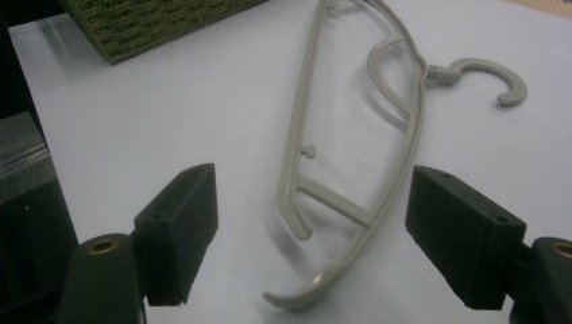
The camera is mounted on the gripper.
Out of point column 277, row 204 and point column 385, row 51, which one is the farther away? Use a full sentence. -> Of point column 277, row 204 and point column 385, row 51, the more distant from the viewpoint is point column 385, row 51.
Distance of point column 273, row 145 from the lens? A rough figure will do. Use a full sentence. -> The picture puts point column 273, row 145 at a depth of 234 mm.
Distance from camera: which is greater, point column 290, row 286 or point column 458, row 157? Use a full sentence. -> Measured from the camera, the farther of point column 290, row 286 and point column 458, row 157 is point column 458, row 157.
